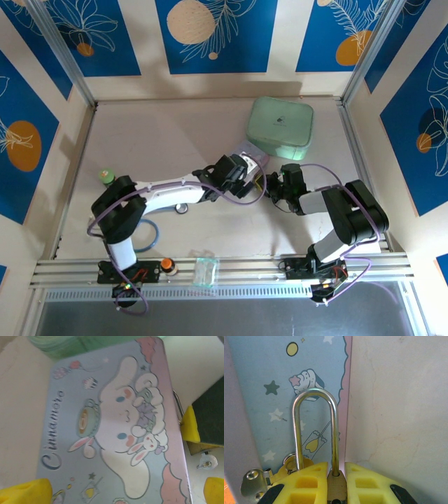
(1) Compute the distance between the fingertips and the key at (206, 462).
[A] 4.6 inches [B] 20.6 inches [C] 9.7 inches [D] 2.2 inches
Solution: [A] 4.6 inches
